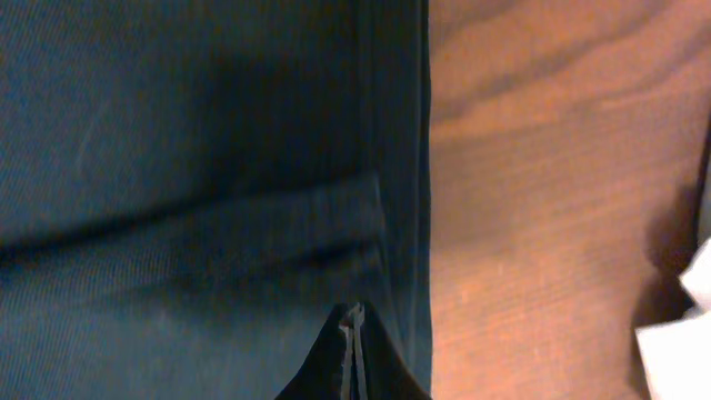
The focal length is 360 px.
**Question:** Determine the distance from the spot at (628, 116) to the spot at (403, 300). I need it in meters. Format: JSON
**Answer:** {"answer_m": 0.105}

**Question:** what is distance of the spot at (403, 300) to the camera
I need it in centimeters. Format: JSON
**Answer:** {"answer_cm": 12.2}

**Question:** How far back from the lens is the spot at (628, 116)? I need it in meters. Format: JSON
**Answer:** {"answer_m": 0.130}

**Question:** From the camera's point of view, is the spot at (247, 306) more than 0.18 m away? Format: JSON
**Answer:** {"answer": false}

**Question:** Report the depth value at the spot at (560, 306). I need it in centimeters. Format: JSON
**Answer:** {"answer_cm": 13.6}

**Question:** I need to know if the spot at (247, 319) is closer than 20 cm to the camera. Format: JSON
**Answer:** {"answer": true}

